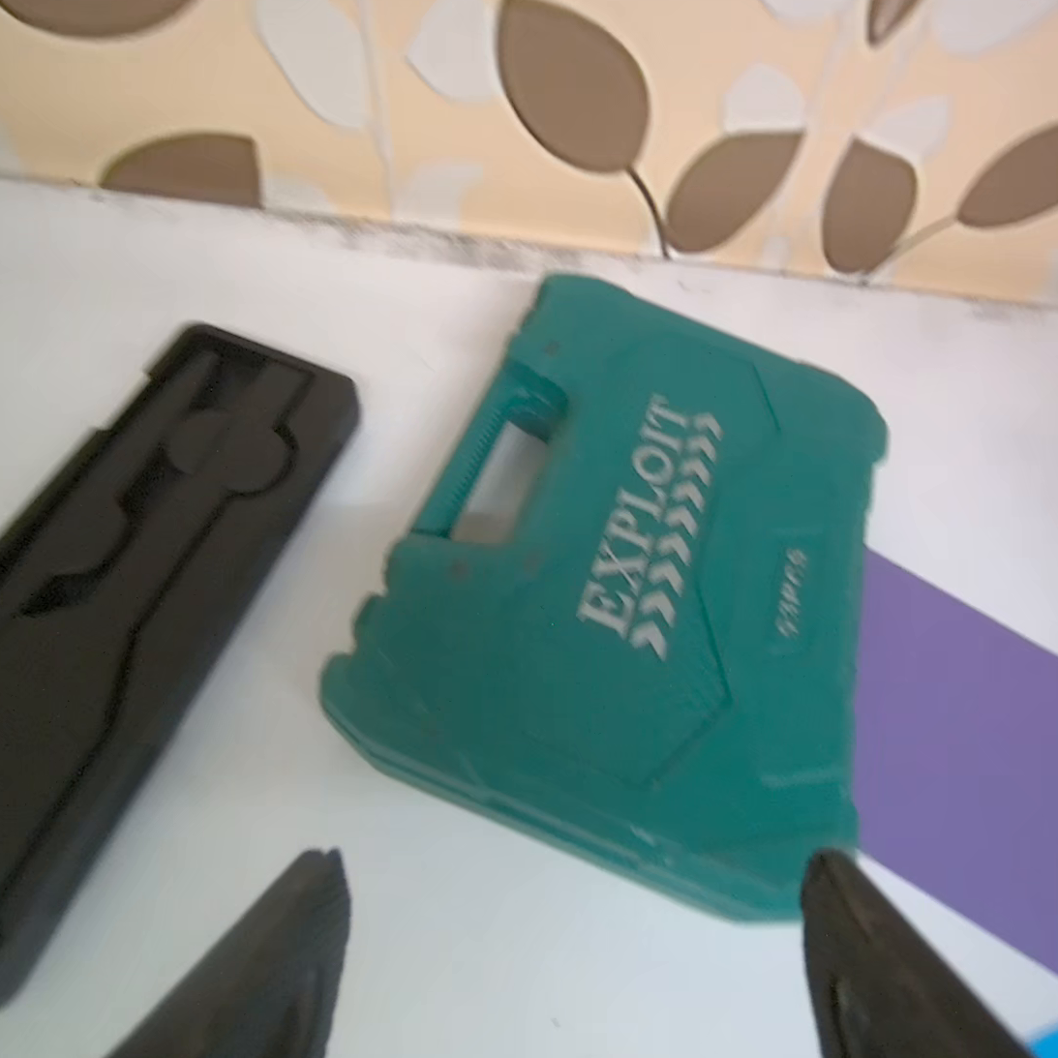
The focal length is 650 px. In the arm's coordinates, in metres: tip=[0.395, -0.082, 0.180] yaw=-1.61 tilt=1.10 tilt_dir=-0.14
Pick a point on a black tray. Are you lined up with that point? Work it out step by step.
Black tray: at (31, 664)
Where the gripper would land if lowered straight down: (478, 957)
Gap right in the picture ≈ -0.162 m
Gap up in the picture ≈ 0.076 m
Picture right, in the arm's axes = (cos(yaw), sin(yaw)) = (cos(-1.61), sin(-1.61)) = (-0.039, -0.999)
Picture up, in the arm's axes = (-sin(yaw), cos(yaw)) = (0.999, -0.039)
Move = gap right × picture right + gap up × picture up = -0.162 × (-0.039, -0.999) + 0.076 × (0.999, -0.039) = (0.082, 0.159) m
Target = tip + move = (0.395, -0.082) + (0.082, 0.159) = (0.477, 0.077) m
Length of the move = √(0.082² + 0.159²) = 0.179 m
Lined up (within 0.02 m)? 0.179 ≥ 0.02, so no
